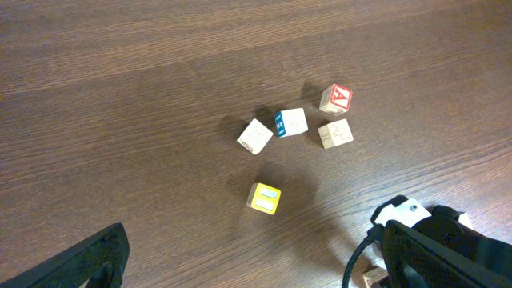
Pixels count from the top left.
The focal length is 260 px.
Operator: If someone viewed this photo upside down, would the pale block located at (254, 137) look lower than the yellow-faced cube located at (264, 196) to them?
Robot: yes
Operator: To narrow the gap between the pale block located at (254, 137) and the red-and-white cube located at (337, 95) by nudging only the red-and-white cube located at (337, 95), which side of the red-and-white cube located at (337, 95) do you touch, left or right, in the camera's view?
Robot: right
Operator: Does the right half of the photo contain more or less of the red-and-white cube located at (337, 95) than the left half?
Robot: more
